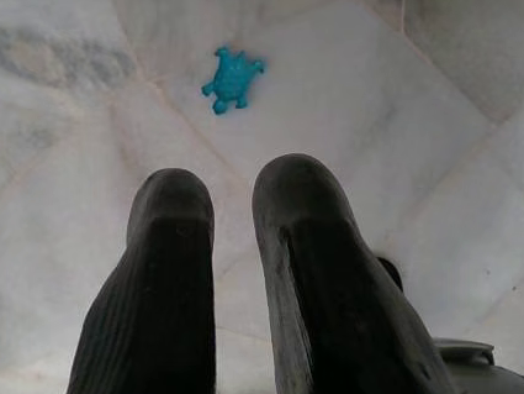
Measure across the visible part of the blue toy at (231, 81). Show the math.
Actual size: about 8.9 cm
Edges: (221, 113), (242, 52)
Apparent size = sqrt((242 - 221)^2 + (113 - 52)^2) = 65 px
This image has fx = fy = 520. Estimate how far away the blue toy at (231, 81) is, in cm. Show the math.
Depth = focal length * actual size / apparent size = 520 * 8.9 / 65 = 71.2 cm
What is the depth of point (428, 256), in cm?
66.0
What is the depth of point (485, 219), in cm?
65.0
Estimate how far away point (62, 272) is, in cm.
77.0
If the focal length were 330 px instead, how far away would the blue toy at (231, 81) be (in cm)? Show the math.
Depth = focal length * actual size / apparent size = 330 * 8.9 / 65 = 45.2 cm
